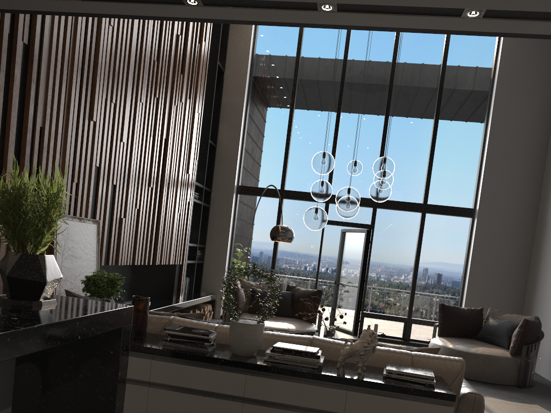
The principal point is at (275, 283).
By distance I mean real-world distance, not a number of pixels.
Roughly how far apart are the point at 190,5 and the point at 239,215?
6324mm

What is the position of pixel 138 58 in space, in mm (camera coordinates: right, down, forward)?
(-1462, -2386, 5009)

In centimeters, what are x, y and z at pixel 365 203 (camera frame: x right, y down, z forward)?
(161, -144, 847)

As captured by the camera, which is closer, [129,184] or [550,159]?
[129,184]

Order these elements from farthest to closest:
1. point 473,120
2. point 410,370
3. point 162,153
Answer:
point 473,120, point 162,153, point 410,370

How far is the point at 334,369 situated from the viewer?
9.07 feet

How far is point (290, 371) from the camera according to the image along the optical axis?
2.65 meters

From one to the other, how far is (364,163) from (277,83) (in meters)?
2.20

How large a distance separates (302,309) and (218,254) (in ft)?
8.24

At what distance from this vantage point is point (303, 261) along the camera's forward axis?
879 centimetres

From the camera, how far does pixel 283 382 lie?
105 inches

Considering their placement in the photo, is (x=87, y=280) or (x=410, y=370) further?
(x=87, y=280)

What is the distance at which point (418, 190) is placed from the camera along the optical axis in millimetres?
8425

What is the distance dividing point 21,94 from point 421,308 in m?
7.02

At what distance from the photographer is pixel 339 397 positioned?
2623 mm

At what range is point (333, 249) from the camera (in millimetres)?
25911

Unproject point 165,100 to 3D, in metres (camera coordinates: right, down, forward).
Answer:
(-1.36, -2.27, 5.83)

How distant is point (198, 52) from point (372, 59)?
3410 millimetres

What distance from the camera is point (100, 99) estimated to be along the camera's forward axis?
4.39m

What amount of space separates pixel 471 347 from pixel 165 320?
4.55m

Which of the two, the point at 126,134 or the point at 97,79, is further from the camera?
the point at 126,134

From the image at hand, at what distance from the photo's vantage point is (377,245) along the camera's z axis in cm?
857

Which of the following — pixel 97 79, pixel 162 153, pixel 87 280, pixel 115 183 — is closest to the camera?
pixel 87 280
